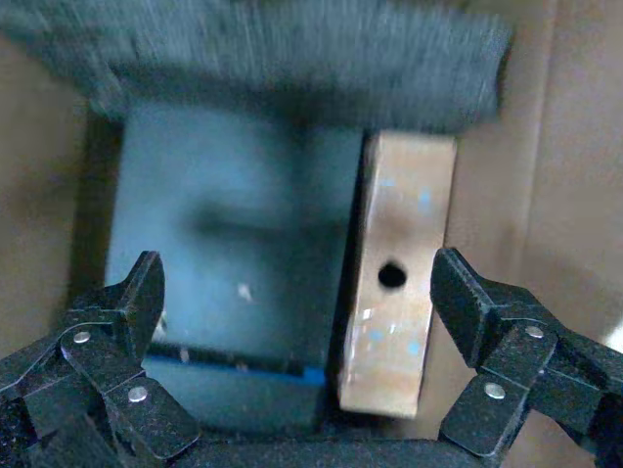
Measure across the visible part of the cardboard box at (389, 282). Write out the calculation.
Real size ≈ 18.7 cm
Opposite edges: (369, 413), (413, 135)
Size in pixels = √((413 - 369)² + (413 - 135)²) = 281 px
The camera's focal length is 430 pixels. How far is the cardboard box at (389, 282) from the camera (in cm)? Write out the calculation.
Distance from the camera = focal length × real size / size in pixels = 430 × 18.7 / 281 = 28.6 cm
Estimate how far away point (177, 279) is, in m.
0.307
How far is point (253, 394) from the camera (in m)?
0.296
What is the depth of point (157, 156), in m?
0.305
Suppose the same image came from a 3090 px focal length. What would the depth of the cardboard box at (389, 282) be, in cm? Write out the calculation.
Distance from the camera = focal length × real size / size in pixels = 3090 × 18.7 / 281 = 205.6 cm
